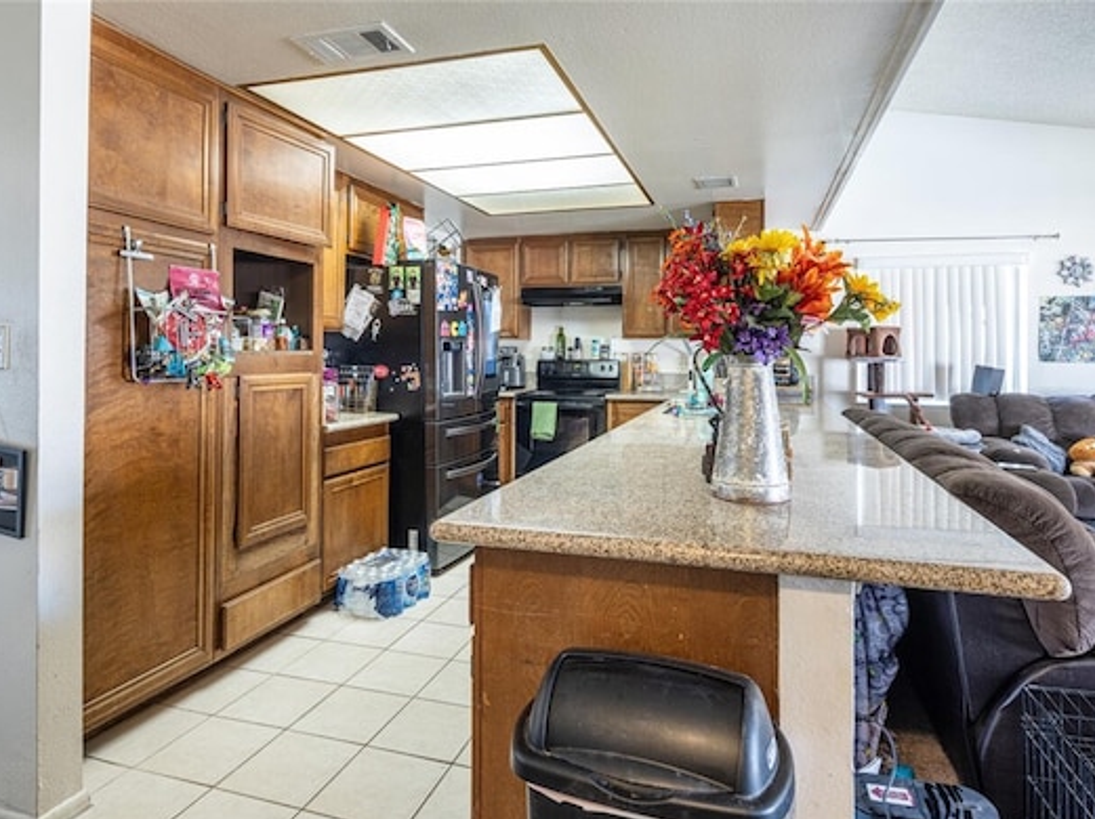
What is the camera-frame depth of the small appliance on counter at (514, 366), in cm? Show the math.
Opposite edges: (511, 344), (513, 389)
Real size across the line of sight: about 37.6 cm
Size in the image = sqrt((513 - 511)^2 + (389 - 344)^2) = 45 px
Focal length: about 660 px
Distance = focal length * real size / size in the image = 660 * 37.6 / 45 = 551.5 cm
